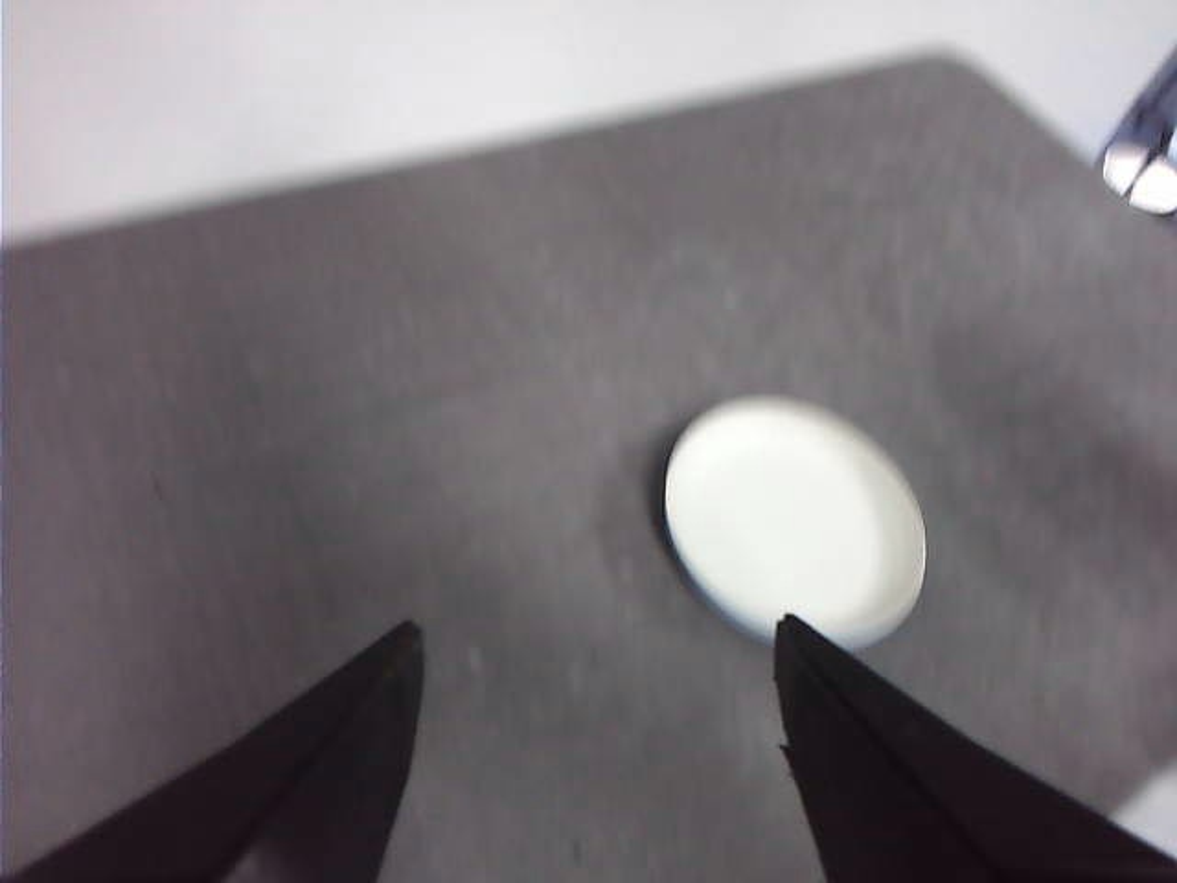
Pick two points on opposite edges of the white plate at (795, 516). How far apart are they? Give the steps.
Actual size ≈ 20.2 cm
Edges: (666, 507), (924, 534)
Size in pixels = √((924 - 666)² + (534 - 507)²) = 259 px
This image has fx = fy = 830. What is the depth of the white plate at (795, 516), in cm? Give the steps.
Depth = focal length × actual size / size in pixels = 830 × 20.2 / 259 = 64.7 cm
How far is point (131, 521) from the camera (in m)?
0.581
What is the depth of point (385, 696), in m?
0.103
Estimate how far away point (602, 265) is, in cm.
78.9
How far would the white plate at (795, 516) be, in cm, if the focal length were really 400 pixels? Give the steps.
Depth = focal length × actual size / size in pixels = 400 × 20.2 / 259 = 31.2 cm
